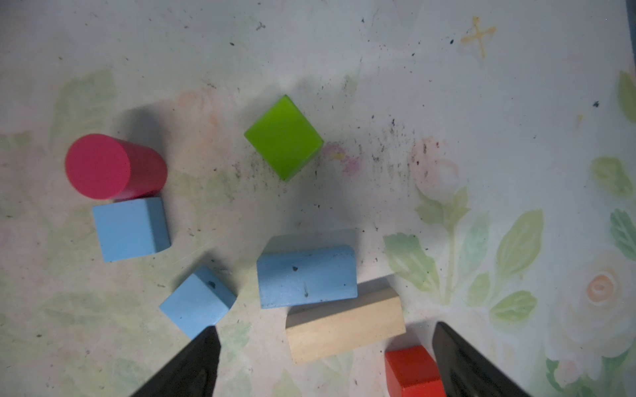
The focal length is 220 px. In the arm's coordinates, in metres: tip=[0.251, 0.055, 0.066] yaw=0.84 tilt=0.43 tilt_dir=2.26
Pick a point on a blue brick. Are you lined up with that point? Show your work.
Blue brick: pixel (306, 277)
Going straight down, the gripper lands at: (318, 290)
Error right in the picture ≈ -0.007 m
Error up in the picture ≈ 0.007 m
Picture right, in the arm's axes = (cos(yaw), sin(yaw)) = (cos(0.84), sin(0.84)) = (0.667, 0.745)
Picture up, in the arm's axes = (-sin(yaw), cos(yaw)) = (-0.745, 0.667)
Move = error right × picture right + error up × picture up = -0.007 × (0.667, 0.745) + 0.007 × (-0.745, 0.667) = (-0.010, -0.001) m
Goal = tip + move = (0.251, 0.055) + (-0.010, -0.001) = (0.241, 0.054) m
Length of the move = √((-0.010)² + (-0.001)²) = 0.010 m
Lined up (within 0.02 m)? 0.010 < 0.02, so yes
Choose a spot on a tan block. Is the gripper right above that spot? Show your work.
Tan block: pixel (344, 324)
Going straight down, the gripper lands at: (318, 290)
Error right in the picture ≈ 0.017 m
Error up in the picture ≈ -0.022 m
Picture right, in the arm's axes = (cos(yaw), sin(yaw)) = (cos(0.84), sin(0.84)) = (0.667, 0.745)
Picture up, in the arm's axes = (-sin(yaw), cos(yaw)) = (-0.745, 0.667)
Move = error right × picture right + error up × picture up = 0.017 × (0.667, 0.745) + (-0.022) × (-0.745, 0.667) = (0.028, -0.002) m
Goal = tip + move = (0.251, 0.055) + (0.028, -0.002) = (0.279, 0.053) m
Length of the move = √(0.028² + (-0.002)²) = 0.028 m
Lined up (within 0.02 m)? 0.028 ≥ 0.02, so no
